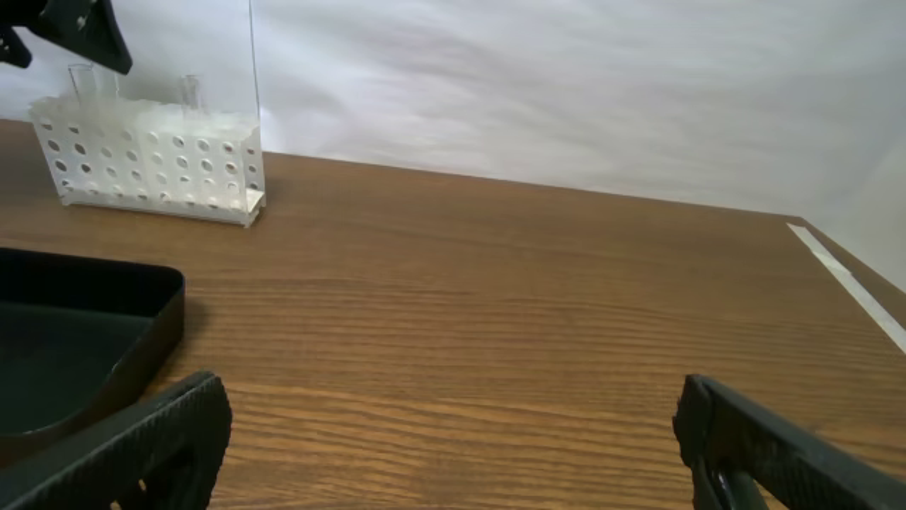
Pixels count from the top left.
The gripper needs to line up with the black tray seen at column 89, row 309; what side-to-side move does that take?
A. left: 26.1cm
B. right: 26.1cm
A
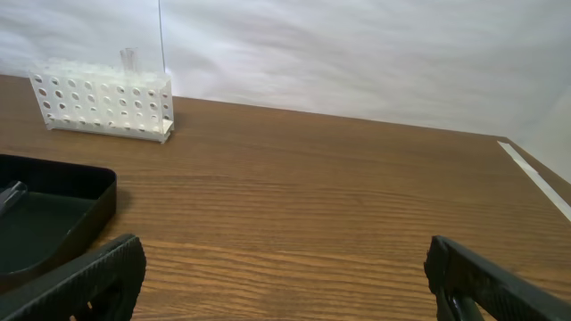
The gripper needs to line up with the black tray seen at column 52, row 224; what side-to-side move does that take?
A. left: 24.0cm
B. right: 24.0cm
A
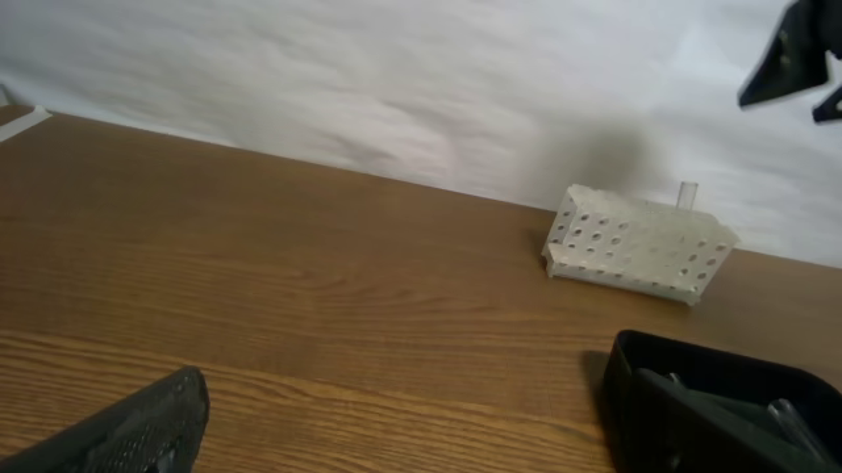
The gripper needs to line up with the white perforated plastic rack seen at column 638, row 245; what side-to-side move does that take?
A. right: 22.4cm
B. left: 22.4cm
A
